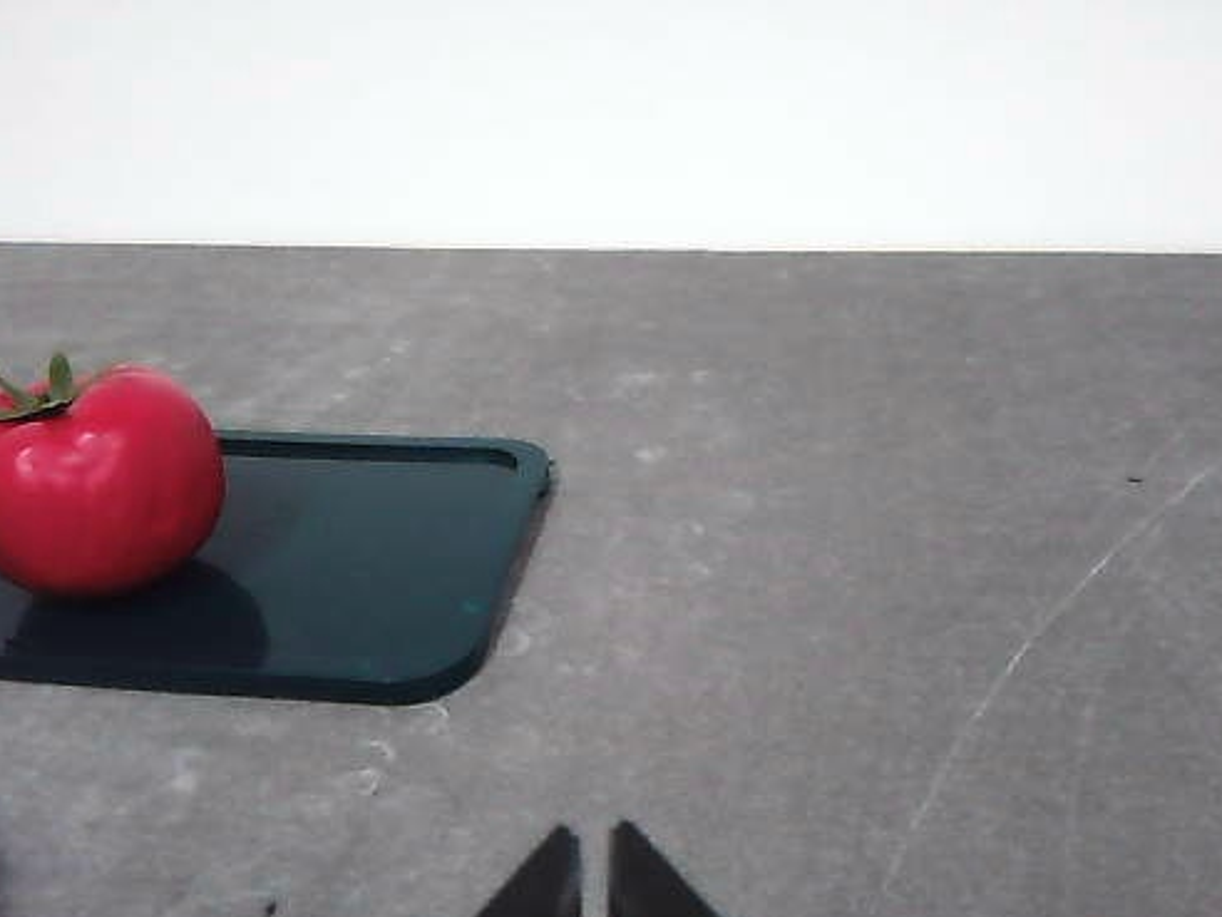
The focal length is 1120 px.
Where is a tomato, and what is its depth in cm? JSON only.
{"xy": [85, 485], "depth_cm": 34.1}
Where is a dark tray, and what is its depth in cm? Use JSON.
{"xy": [351, 577], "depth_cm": 38.6}
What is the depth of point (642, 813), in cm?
29.2
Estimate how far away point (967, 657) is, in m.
0.342
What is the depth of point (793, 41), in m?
0.623
